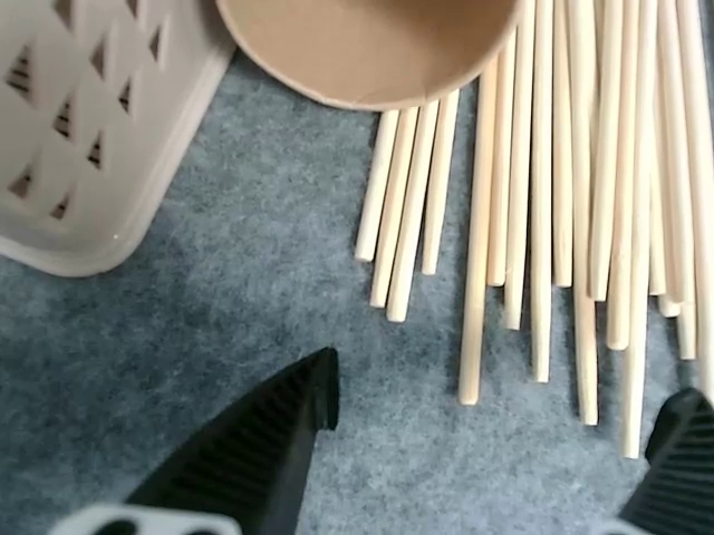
The chopsticks at [558, 201] appears at a camera distance of 15.4 centimeters.
The range from the camera to the basket at [78, 124] is 10.6 centimeters.
The distance of point [64, 437] from the basket at [78, 124] is about 8.2 centimeters.
The segment joining point [579, 431] and the chopsticks at [558, 201] has a length of 6.8 centimeters.
For point [64, 437] versus point [306, 62], closer to the camera is point [64, 437].
From where the picture was taken, point [597, 492] is about 14.3 centimeters away.
Point [131, 273] has a depth from the camera of 14.3 centimeters.
As the crow flies, point [473, 220] to point [306, 62] is 6.9 centimeters.
